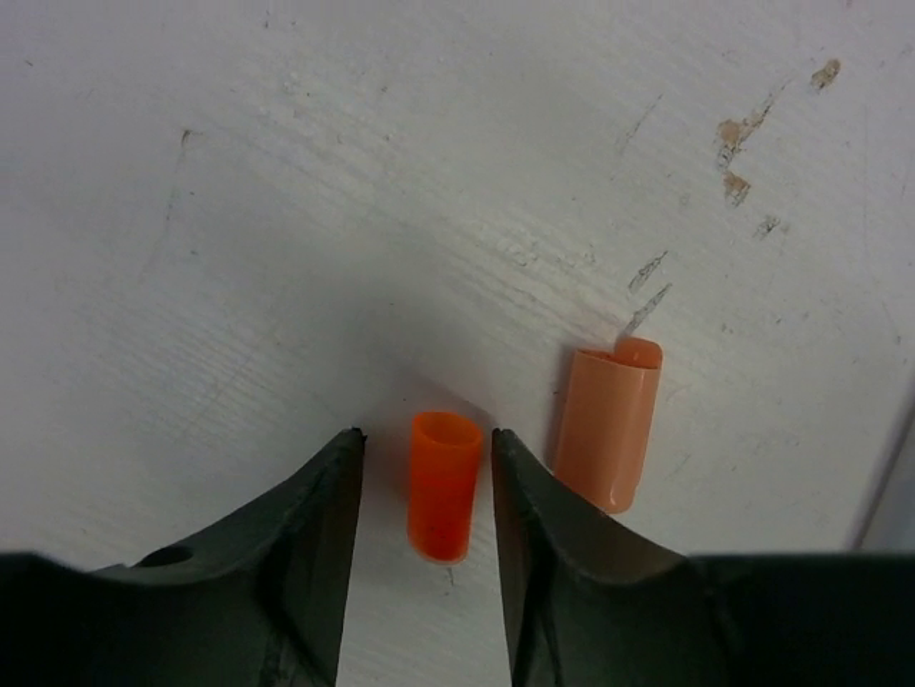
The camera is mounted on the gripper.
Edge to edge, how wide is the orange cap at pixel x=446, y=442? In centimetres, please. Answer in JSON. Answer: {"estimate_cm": 1.6}
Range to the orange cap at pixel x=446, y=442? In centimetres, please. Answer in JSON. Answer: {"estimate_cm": 13.8}
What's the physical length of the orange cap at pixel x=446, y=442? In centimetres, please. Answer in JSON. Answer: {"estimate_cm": 3.7}
